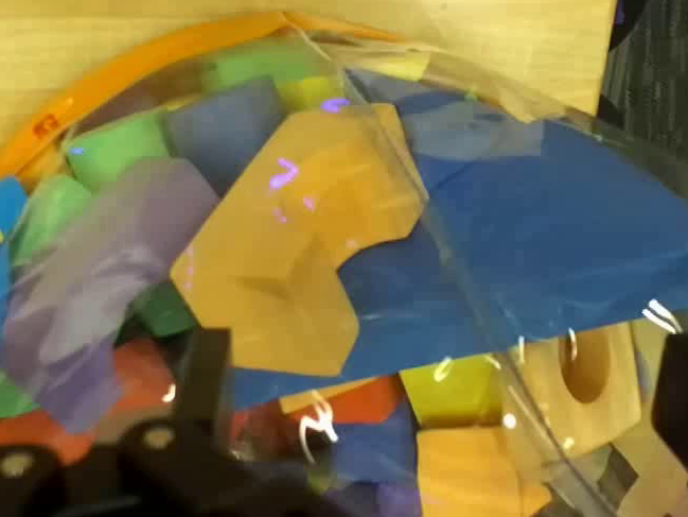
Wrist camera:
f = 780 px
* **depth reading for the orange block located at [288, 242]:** 209 mm
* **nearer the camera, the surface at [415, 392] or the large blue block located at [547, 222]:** the large blue block located at [547, 222]
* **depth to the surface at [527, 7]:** 328 mm
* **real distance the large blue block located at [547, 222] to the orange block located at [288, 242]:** 80 mm
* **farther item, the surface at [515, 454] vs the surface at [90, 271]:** the surface at [515, 454]
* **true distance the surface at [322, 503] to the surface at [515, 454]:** 207 mm
